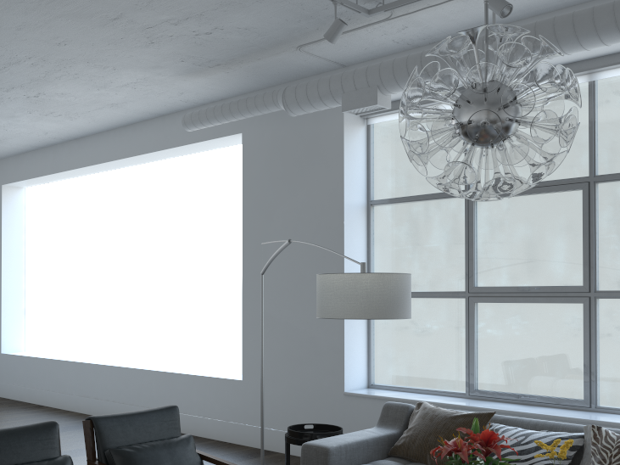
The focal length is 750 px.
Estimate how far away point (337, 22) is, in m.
4.49
